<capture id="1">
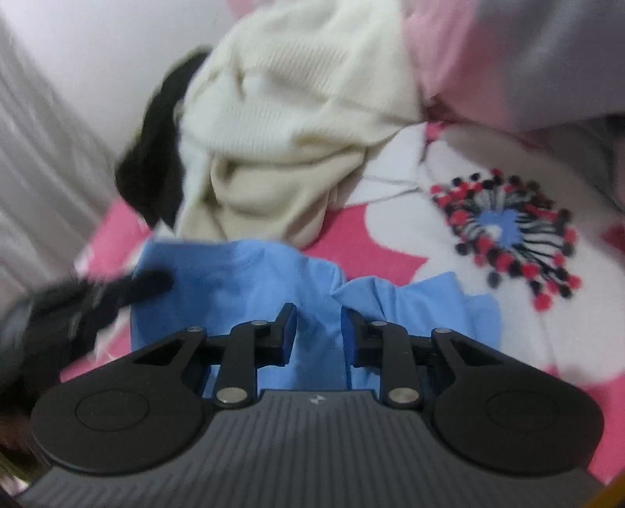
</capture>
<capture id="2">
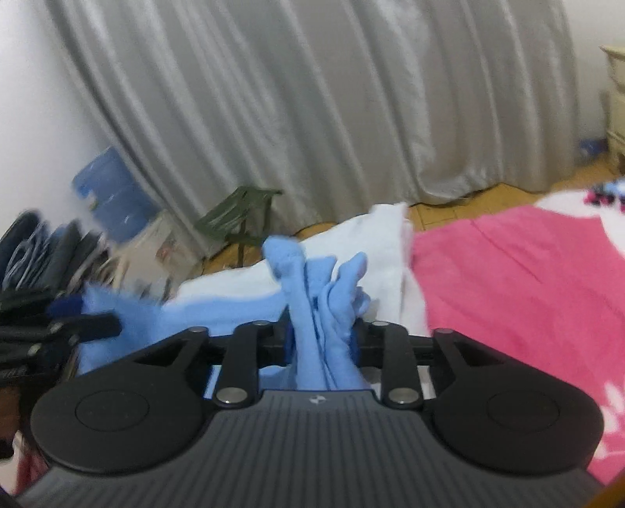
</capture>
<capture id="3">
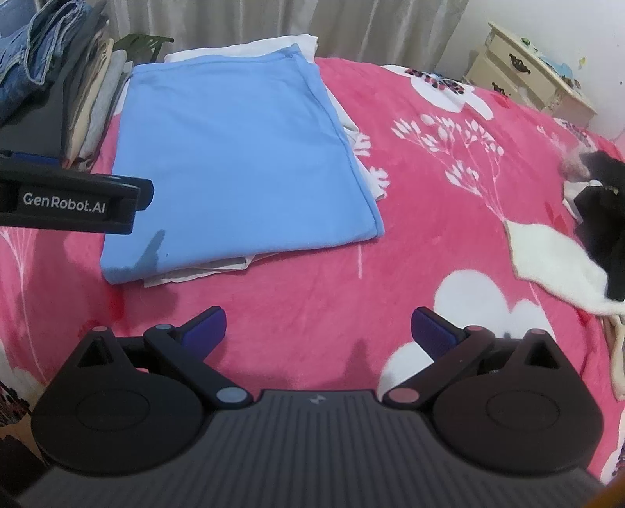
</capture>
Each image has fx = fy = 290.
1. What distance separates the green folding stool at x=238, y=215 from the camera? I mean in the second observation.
40.6 inches
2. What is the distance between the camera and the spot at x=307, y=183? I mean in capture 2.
42.9 inches
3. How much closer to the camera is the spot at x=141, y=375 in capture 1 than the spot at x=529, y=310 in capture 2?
3.5 inches
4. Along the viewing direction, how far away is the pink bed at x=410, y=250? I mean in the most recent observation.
11.2 inches
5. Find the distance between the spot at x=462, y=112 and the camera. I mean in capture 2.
35.1 inches
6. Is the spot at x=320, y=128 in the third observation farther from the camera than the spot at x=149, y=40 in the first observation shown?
No
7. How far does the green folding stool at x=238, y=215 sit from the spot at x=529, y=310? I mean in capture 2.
39.2 inches
